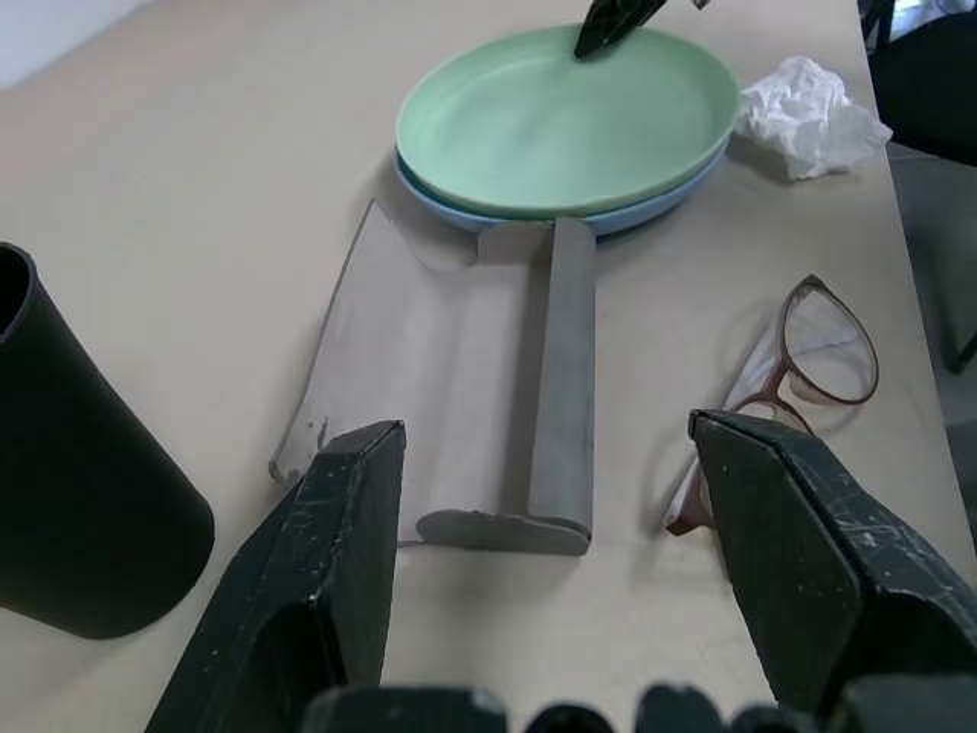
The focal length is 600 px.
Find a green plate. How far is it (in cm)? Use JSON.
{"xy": [524, 130], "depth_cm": 35.2}
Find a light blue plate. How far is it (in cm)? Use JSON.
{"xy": [626, 217], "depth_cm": 27.0}
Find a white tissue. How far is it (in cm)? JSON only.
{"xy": [799, 113], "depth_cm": 31.9}
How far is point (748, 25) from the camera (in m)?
0.405
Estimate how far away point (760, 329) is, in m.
0.239
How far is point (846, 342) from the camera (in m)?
0.227
